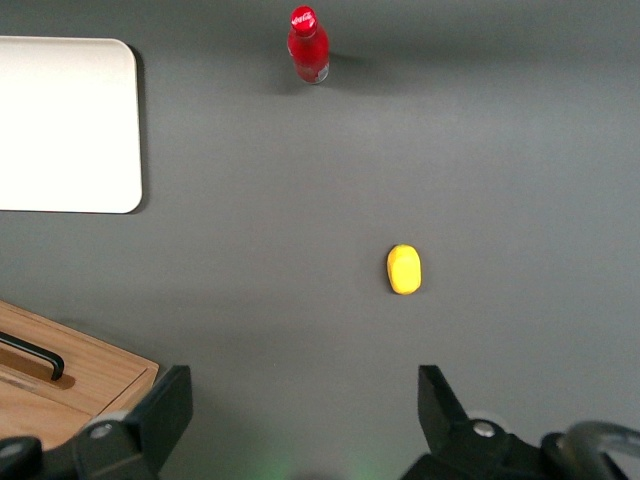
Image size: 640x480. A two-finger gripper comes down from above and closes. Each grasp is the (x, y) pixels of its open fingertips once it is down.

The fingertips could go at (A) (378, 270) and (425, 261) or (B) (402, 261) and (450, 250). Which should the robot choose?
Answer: A

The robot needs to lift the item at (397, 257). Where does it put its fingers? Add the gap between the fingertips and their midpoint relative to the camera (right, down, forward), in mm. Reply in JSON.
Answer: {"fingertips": [[380, 268], [423, 265]], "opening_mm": 69, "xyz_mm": [125, 43, 624]}

